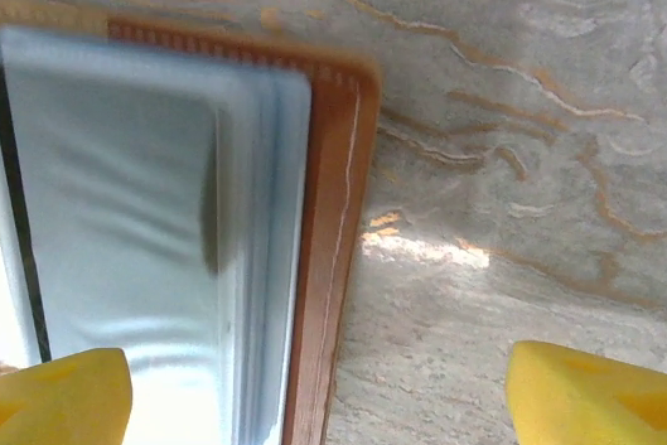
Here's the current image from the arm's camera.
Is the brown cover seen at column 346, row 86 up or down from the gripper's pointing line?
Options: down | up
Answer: up
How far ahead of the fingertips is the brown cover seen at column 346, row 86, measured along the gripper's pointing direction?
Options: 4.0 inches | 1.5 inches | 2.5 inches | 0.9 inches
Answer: 0.9 inches
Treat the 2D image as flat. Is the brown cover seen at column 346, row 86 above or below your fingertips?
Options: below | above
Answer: above
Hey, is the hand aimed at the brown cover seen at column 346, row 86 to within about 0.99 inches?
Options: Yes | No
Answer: No
